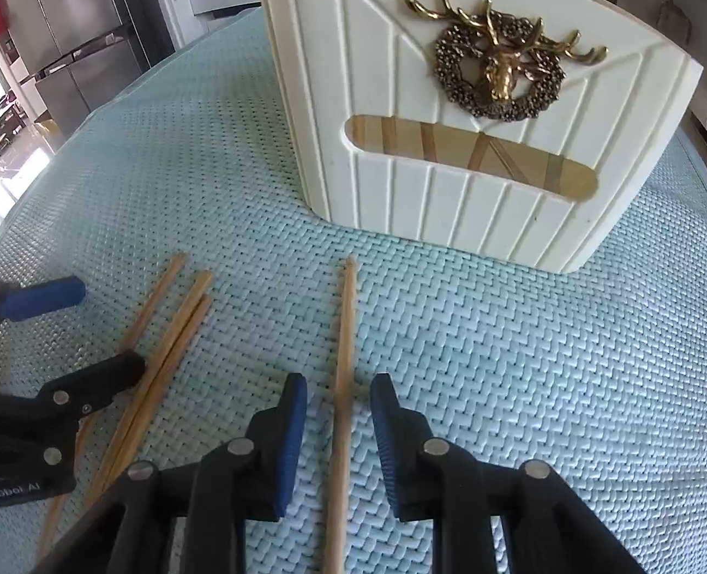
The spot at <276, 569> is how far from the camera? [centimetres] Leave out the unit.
8.9
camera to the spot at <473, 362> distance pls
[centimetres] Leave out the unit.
12.9
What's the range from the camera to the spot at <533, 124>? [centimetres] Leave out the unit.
8.6
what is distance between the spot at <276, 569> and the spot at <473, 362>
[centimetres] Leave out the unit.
11.4
